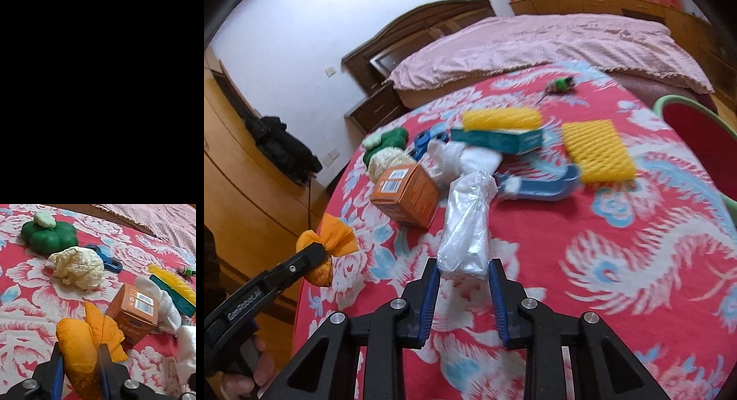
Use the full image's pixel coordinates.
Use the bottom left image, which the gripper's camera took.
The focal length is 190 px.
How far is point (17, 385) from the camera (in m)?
0.073
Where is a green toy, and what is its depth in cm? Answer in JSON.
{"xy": [49, 235], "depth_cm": 26.8}
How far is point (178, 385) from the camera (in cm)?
19.6
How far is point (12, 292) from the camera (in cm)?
21.4
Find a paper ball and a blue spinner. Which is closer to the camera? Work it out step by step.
Paper ball: at (78, 267), depth ≈ 23.1 cm
Blue spinner: at (111, 262), depth ≈ 30.4 cm
Comparison: 23.1 < 30.4
Closer to the camera: paper ball
